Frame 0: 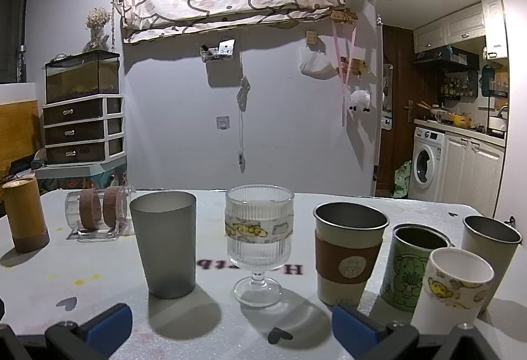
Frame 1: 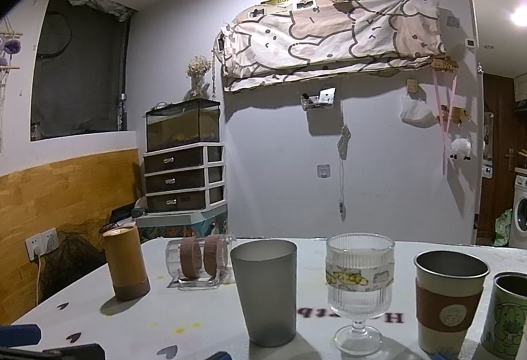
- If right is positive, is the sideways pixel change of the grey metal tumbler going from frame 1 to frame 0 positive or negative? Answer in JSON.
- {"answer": "negative"}
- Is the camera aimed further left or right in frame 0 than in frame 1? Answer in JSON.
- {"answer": "right"}
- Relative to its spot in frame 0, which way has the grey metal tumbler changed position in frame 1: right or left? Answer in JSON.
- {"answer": "right"}
